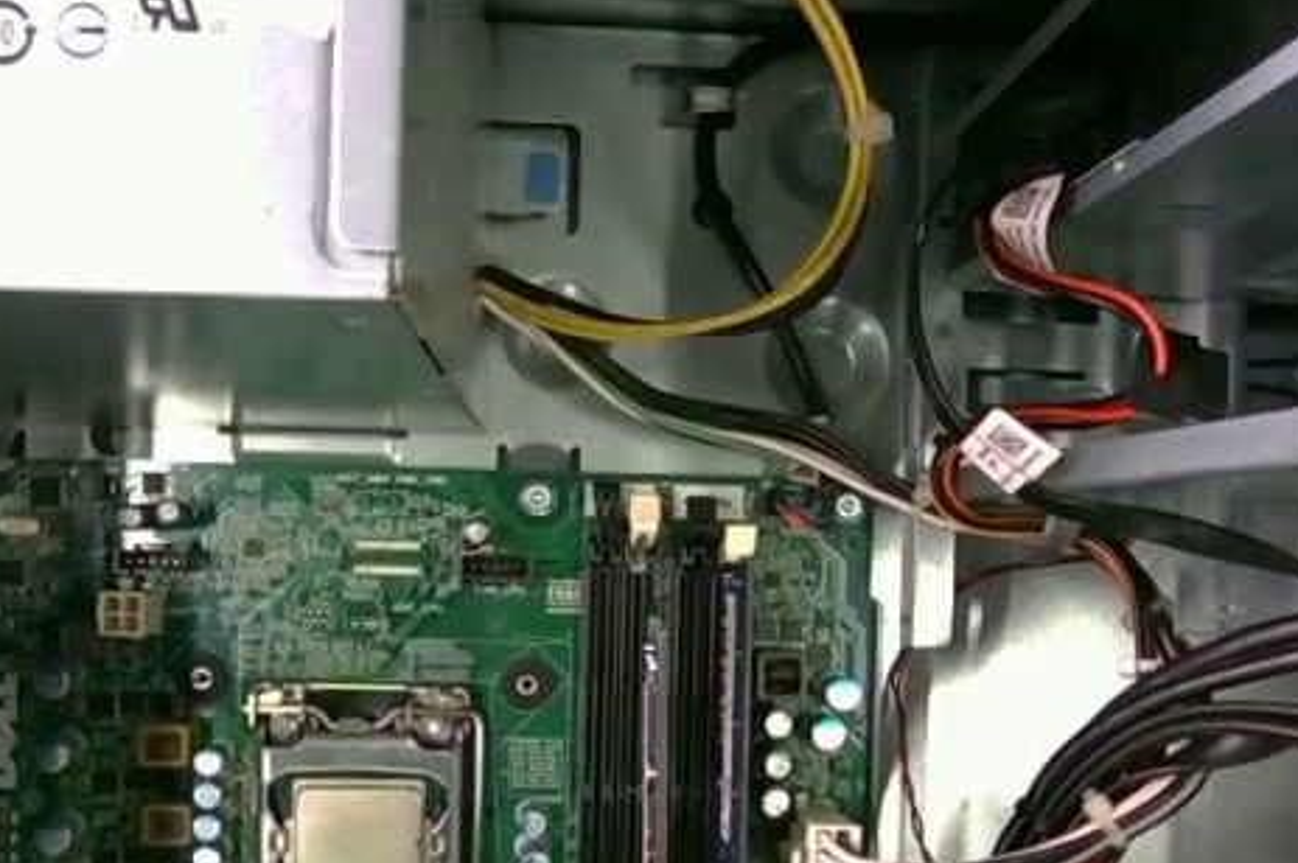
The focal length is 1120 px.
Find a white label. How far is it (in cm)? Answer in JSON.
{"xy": [1005, 449], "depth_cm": 18.9}
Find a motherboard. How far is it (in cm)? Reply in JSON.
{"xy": [290, 783], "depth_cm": 25.3}
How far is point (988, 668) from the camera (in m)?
0.280
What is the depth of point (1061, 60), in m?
0.209
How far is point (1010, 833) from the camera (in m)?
0.224
